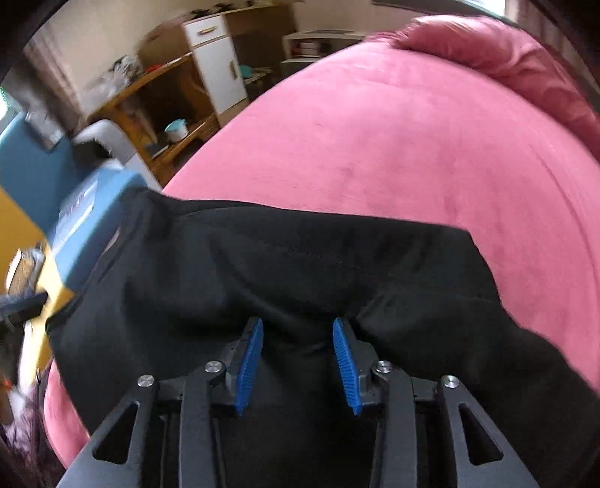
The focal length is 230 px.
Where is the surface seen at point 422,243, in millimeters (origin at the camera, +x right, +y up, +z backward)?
(73, 11, -121)

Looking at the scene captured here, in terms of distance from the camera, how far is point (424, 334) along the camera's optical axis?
0.10 m

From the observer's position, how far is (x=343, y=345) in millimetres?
91

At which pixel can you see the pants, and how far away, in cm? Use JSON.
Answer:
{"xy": [262, 263], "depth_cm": 12.8}

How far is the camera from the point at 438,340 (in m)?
0.09

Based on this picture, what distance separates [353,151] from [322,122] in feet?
0.26

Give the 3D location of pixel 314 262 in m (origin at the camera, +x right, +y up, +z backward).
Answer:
(0.009, -0.001, -0.124)

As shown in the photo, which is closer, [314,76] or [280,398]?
[280,398]

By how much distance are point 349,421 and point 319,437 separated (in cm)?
1.7

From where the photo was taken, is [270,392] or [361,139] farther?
[361,139]

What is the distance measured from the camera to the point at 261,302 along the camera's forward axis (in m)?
0.12

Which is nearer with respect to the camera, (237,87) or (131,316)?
(131,316)

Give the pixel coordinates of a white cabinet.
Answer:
(217, 56)

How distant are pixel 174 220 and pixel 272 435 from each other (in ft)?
0.52

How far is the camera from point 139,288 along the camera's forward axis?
0.13 m

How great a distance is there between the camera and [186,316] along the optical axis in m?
0.12

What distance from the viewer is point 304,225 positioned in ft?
0.44

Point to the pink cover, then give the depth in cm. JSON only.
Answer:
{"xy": [375, 132], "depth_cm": 22.6}

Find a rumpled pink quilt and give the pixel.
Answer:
(506, 56)

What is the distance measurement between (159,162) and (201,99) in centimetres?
40.7

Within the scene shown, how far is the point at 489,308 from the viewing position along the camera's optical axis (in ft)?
0.31
